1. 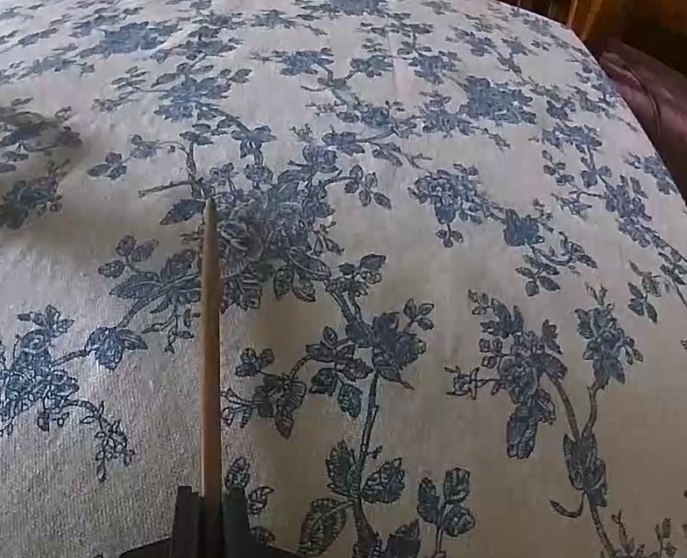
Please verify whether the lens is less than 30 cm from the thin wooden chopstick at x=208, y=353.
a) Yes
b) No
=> a
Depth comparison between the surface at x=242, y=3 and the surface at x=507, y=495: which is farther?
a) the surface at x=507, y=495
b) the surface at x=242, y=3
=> b
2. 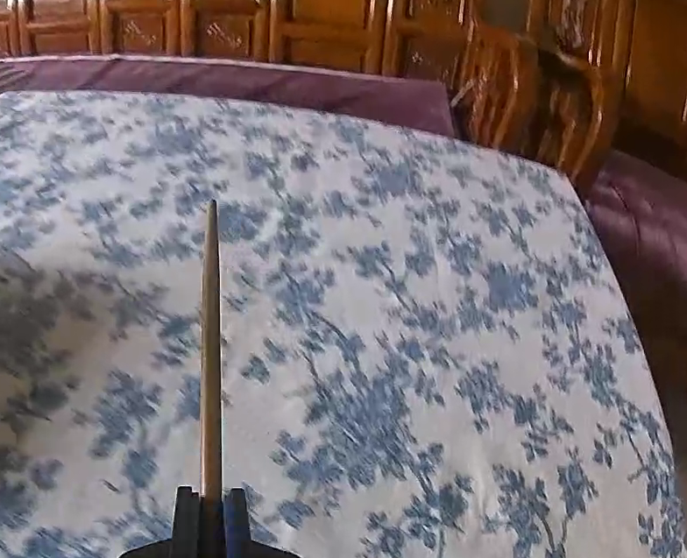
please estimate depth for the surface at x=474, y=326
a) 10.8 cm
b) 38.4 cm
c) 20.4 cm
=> b
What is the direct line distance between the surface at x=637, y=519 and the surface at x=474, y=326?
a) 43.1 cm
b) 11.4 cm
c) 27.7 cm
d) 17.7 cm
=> d
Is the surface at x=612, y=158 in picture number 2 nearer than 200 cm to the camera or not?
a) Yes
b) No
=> a
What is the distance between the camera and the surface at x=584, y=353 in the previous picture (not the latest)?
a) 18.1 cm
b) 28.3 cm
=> a
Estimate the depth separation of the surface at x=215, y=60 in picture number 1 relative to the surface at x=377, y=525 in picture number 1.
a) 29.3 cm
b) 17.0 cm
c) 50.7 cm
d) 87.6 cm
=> b
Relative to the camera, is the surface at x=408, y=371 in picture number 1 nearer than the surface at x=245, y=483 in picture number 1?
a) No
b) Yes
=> a
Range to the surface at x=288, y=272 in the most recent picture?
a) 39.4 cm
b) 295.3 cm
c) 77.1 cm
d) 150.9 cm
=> a
